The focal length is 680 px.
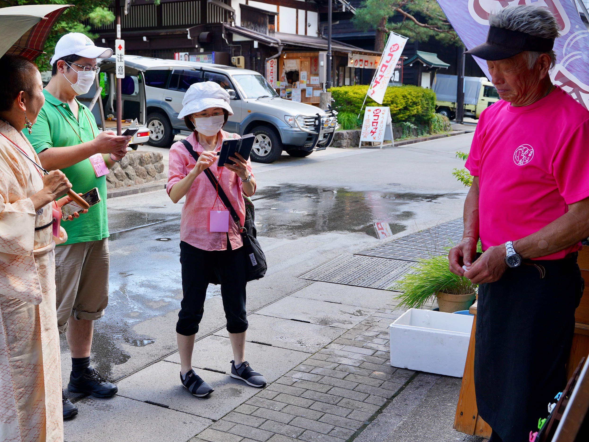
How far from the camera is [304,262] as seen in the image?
732cm

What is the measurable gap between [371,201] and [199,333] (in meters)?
6.62

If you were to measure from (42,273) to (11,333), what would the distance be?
30cm

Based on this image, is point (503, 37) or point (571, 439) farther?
point (503, 37)

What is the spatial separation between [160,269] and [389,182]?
730 centimetres

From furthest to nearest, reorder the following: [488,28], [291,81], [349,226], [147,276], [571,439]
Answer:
[291,81], [349,226], [147,276], [488,28], [571,439]

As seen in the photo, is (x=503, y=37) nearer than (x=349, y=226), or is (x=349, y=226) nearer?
(x=503, y=37)

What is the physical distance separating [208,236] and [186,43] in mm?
20403

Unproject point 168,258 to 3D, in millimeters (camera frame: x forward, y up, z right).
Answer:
(7468, -417, -1392)

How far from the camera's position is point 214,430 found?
3.56 meters

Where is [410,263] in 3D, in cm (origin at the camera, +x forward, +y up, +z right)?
(720, -44, 122)

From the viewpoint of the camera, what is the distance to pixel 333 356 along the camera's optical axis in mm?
4608

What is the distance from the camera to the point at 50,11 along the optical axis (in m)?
2.82

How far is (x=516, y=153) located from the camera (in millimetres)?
2495

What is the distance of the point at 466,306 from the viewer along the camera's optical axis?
4.76m

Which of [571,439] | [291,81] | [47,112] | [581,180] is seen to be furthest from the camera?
[291,81]

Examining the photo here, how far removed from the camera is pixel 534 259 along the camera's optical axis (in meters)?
2.50

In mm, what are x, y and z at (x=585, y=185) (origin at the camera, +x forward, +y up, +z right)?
(2349, 121, 995)

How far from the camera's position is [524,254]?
2.48 metres

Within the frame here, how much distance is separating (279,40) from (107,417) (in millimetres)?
20918

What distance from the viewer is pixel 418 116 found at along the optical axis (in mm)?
24081

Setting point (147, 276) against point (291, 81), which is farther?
point (291, 81)

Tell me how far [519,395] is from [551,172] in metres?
0.84
